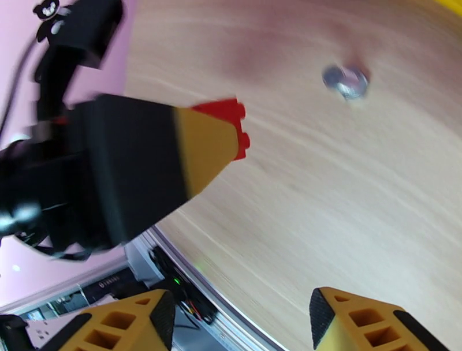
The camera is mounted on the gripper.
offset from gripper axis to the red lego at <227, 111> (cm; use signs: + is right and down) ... (-1, -5)
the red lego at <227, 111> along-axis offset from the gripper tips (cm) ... 10
